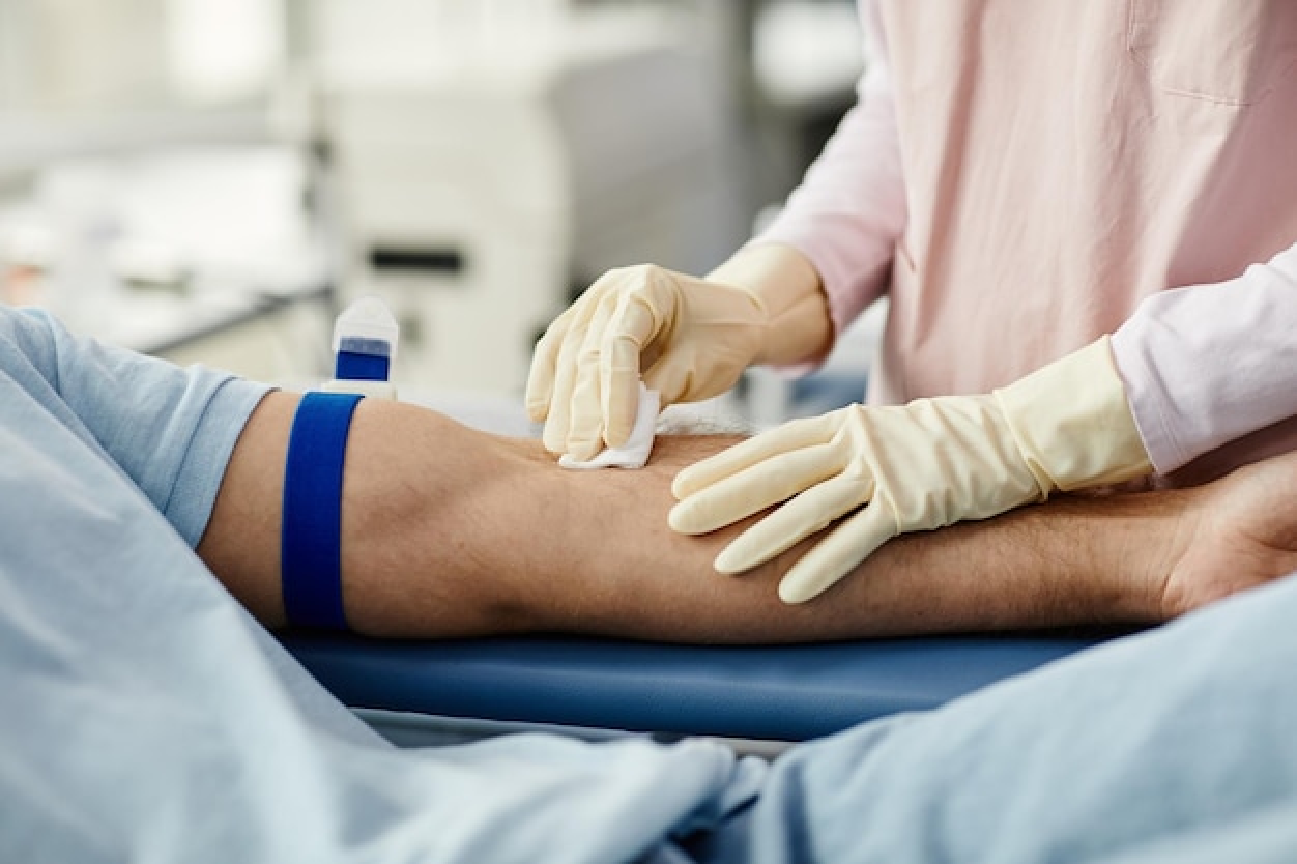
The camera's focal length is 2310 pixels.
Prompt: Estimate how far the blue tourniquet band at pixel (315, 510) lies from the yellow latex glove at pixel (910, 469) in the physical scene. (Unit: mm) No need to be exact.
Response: 270

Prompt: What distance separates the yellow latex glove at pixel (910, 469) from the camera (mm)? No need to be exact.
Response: 1044

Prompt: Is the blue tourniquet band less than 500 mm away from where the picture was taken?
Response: No.

